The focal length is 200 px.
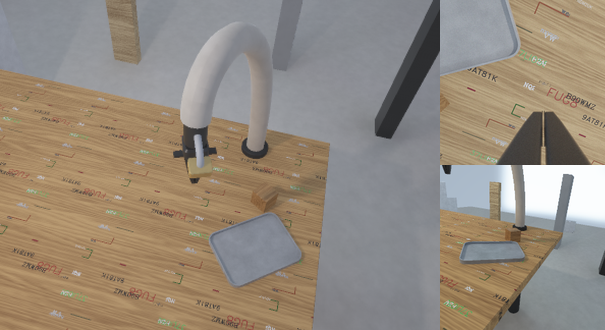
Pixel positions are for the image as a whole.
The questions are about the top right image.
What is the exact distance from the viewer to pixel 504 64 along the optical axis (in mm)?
379

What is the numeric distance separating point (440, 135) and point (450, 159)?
6.3 centimetres

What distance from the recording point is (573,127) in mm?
407

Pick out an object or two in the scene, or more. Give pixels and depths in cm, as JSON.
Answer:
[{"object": "tray", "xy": [455, 35], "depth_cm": 36.9}]

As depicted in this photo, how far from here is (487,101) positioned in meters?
0.408

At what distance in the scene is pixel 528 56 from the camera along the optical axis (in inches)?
14.56

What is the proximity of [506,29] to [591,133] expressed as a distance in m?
0.274

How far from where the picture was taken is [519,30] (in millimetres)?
357

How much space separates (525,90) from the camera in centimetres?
39.2

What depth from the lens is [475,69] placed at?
38.9cm

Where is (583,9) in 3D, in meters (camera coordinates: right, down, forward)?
(0.107, -0.127, 0.333)

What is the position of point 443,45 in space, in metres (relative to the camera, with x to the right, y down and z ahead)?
(-0.144, -0.067, 0.378)

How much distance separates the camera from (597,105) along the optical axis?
0.386 meters
